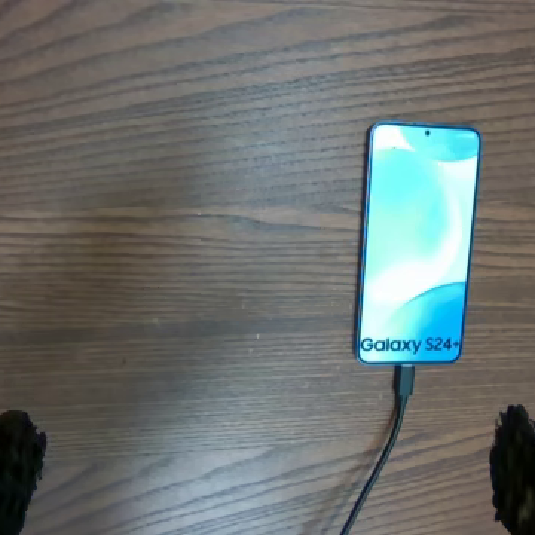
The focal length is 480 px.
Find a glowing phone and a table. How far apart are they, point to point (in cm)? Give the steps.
Glowing phone: pixel (418, 245), depth ~ 31.7 cm
Table: pixel (138, 193), depth ~ 29.3 cm
Gap in the image plane ~ 17.9 cm
Depth gap = 31.7 - 29.3 = 2.4 cm
Distance = sqrt(gap in the image plane**2 + depth gap**2) = sqrt(17.9**2 + 2.4**2) = 18.1 cm
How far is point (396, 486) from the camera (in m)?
0.350
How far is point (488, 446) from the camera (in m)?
0.356
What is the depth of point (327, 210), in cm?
31.2
